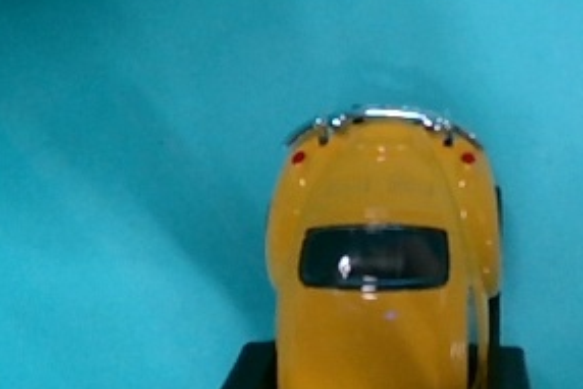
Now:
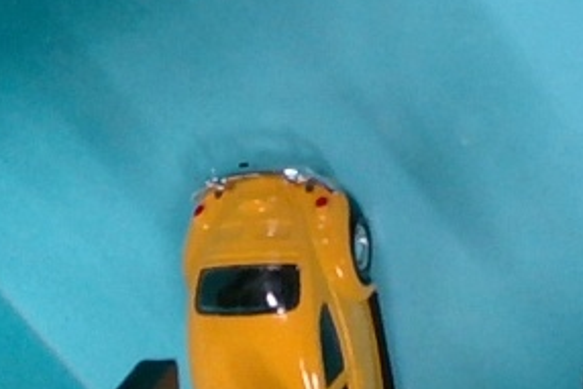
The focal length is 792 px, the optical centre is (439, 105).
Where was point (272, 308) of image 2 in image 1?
moved
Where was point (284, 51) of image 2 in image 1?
[249, 103]
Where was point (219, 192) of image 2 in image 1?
moved
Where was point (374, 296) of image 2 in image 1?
hidden
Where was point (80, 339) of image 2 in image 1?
out of view
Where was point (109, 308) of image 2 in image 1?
[11, 367]
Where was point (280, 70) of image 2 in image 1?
[242, 123]
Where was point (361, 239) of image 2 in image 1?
hidden
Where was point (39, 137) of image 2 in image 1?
out of view
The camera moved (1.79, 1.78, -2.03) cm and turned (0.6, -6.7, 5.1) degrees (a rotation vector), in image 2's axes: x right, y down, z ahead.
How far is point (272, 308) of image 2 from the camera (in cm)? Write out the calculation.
Match in image 1: it moved, so can't triangulate
Estimated depth ≈ 17.7 cm
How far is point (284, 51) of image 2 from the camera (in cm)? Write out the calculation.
Match in image 1: (249, 103)
Lens distortion: small
Corrected for the turn = (249, 103) rotated by (-0.6, 6.7, -5.1) degrees = (345, 124)
Disparity in y = 124 - 51 = 73 px
Pixels from centre = 124 - 105 = 19 px
Depth = (focal length · move down - pixels from centre · move ahead) / disparity = (792 · 1.78 - 19 · (-2.03)) / 73 = (1409.76 - (-38.57)) / 73 = 1448.33 / 73 = 19.8 cm
